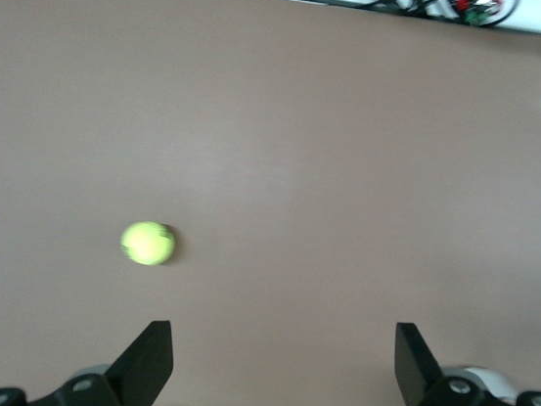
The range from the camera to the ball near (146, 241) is 58.0 centimetres.
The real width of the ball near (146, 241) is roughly 8.1 centimetres.
